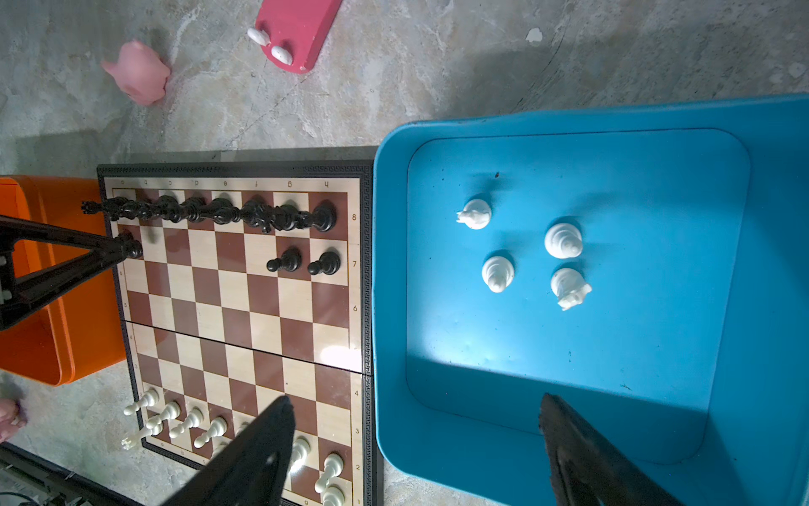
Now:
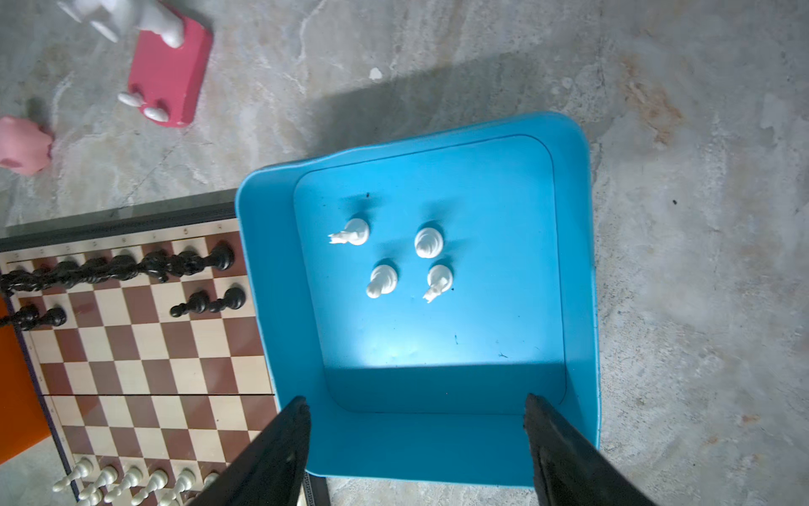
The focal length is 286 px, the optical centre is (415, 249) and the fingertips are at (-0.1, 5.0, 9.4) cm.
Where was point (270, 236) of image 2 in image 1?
[389, 203]
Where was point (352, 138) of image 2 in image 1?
[490, 108]
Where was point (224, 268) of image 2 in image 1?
[325, 230]
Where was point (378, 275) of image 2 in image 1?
[496, 266]
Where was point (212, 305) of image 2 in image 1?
[311, 266]
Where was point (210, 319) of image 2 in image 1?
[298, 280]
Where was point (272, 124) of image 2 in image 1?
[399, 81]
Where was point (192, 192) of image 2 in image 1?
[299, 144]
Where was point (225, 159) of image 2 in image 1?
[340, 114]
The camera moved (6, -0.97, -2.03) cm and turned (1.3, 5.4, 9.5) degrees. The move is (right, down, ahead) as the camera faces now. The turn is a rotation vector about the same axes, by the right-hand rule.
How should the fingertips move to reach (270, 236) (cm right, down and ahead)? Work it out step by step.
In image 1: (389, 203)
Lens distortion: small
Corrected for the turn = (389, 203) rotated by (-1.3, -5.4, -9.5) degrees = (355, 216)
Disparity in x = 355 - 270 = 85 px
Pixels from centre = 355 - 415 = -60 px
Depth = (focal length × move right - pixels from centre × move ahead) / disparity = (286 × 6 - (-60) × (-2.03)) / 85 = (1716 - 121.8) / 85 = 1594.2 / 85 = 18.8 cm
Right of the camera = (x - centre x) × depth / focal length = (270 - 415) × 18.8 / 286 = -9.5 cm
Down from the camera = (y - centre y) × depth / focal length = (236 - 249) × 18.8 / 286 = -0.9 cm
From the fingertips = (right, down, depth) - fingertips = (-9.5, -0.9, 18.8) - (-0.1, 5.0, 9.4) = (-9.4, -5.9, 9.4) cm
Between the fingers? no
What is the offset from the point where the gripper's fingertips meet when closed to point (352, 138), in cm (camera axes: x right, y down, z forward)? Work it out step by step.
In image 1: (490, 108)
Lens distortion: small
Corrected for the turn = (490, 108) rotated by (-1.3, -5.4, -9.5) degrees = (438, 110)
Disparity in x = 438 - 352 = 86 px
Pixels from centre = 438 - 415 = 23 px
Depth = (focal length × move right - pixels from centre × move ahead) / disparity = (286 × 6 - 23 × (-2.03)) / 86 = (1716 - (-46.69)) / 86 = 1762.69 / 86 = 20.5 cm
Right of the camera ≈ -4.6 cm
Down from the camera ≈ -7.5 cm
From the fingertips = (right, down, depth) - fingertips = (-4.6, -7.5, 20.5) - (-0.1, 5.0, 9.4) = (-4.5, -12.5, 11.1) cm
Between the fingers? no
